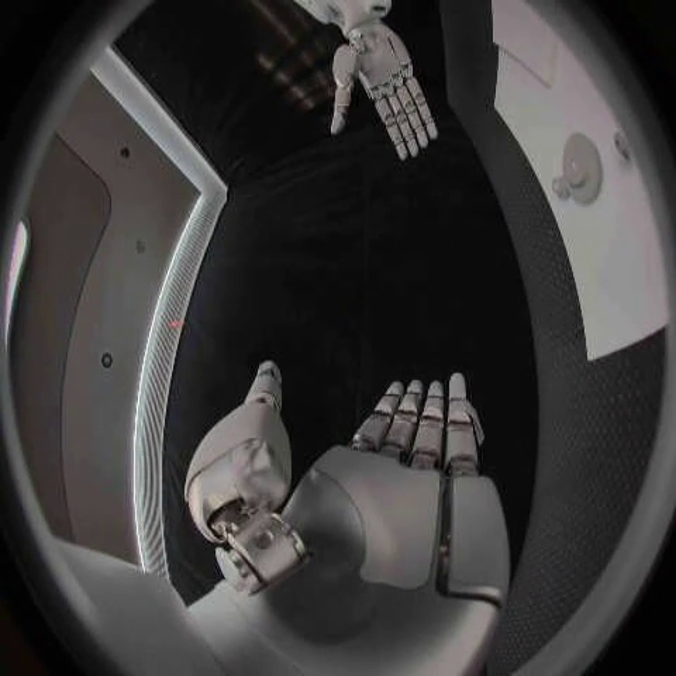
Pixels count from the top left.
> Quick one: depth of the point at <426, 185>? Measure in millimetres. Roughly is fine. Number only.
701
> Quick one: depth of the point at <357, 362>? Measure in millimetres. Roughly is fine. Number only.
667
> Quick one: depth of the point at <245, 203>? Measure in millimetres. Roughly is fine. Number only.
1143
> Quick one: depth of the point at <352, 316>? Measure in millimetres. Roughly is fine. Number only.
707
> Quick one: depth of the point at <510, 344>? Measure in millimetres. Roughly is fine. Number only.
433
